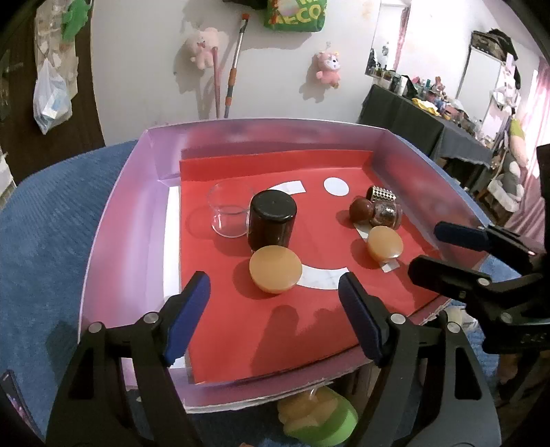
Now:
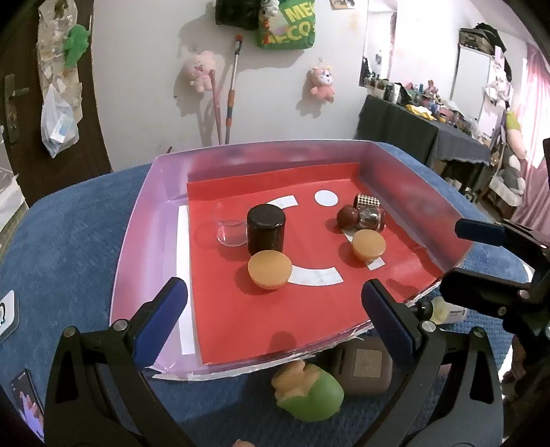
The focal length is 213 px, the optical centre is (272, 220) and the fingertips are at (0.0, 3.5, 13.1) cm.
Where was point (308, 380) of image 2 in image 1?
[322, 408]
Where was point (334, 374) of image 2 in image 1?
[349, 398]
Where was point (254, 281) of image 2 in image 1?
[256, 282]
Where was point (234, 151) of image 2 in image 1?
[236, 126]
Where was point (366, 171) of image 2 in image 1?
[379, 161]
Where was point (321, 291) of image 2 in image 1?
[333, 296]
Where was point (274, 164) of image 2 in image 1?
[280, 144]
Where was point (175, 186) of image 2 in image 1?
[167, 163]
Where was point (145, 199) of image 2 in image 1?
[130, 176]
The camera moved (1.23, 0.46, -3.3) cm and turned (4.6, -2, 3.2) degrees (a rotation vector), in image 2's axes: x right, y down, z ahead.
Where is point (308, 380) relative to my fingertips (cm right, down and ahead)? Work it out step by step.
Same point in image 1: (322, 408)
Lens distortion: too large to triangulate
Depth by eye ≈ 9.4 cm
Right of the camera ≈ 2.0 cm
Down from the camera ≈ 9.1 cm
From the fingertips = (right, down, depth) − fingertips = (2.0, 9.1, 9.4) − (0.0, 3.5, 13.1) = (2.0, 5.6, -3.7) cm
Is that point where the fingertips would close? no
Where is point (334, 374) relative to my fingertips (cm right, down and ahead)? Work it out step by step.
Same point in image 1: (349, 398)
Lens distortion: too large to triangulate
Depth by eye ≈ 11.3 cm
Right of the camera ≈ 4.2 cm
Down from the camera ≈ 10.6 cm
From the fingertips = (right, down, depth) − fingertips = (4.2, 10.6, 11.3) − (0.0, 3.5, 13.1) = (4.2, 7.1, -1.8) cm
Is that point where the fingertips would close? no
